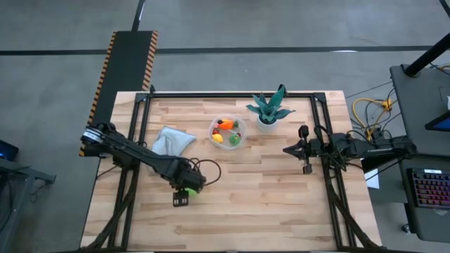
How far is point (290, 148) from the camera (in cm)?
86.4
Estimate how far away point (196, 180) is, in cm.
71.1
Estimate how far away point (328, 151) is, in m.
0.832
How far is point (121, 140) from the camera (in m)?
0.659
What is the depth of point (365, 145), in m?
0.836
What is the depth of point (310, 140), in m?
0.799
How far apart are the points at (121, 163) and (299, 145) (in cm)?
70.1
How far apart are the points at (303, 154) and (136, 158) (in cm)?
57.7
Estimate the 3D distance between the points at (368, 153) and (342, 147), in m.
0.223
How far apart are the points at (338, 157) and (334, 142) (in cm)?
17.2
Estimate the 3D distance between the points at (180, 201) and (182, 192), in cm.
4.1
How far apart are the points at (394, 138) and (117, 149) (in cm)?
96.3
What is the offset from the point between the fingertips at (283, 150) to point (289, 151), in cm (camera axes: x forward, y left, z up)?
-1.3, -2.1, -0.4
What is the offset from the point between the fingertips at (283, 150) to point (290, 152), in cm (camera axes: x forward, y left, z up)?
-1.5, -2.6, -0.7
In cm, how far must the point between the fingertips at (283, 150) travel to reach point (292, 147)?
3.8
